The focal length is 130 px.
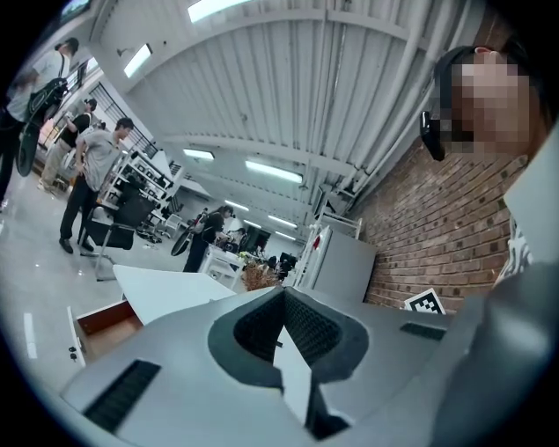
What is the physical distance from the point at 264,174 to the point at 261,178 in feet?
0.76

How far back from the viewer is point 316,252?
1306mm

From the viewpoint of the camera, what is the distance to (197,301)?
1.530ft

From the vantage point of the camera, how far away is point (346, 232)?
1957 millimetres

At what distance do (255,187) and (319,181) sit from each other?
2.19 metres

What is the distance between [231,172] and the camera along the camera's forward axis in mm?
3814

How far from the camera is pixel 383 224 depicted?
1.23m

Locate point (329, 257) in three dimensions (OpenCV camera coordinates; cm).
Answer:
(44.9, 30.6, 113.5)

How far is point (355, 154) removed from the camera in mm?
1768

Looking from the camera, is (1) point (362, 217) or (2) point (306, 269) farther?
(1) point (362, 217)

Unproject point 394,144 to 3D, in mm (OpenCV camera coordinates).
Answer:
(1170, -801, 972)

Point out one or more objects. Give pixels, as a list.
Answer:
- drawer (104, 324)

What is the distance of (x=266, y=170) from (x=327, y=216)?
1.45 meters

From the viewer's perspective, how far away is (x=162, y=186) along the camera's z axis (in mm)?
3373

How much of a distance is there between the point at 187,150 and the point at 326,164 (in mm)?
3364

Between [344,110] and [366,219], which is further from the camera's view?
[366,219]

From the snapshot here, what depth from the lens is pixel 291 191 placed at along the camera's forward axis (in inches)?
143.52

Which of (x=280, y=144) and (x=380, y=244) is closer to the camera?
(x=380, y=244)
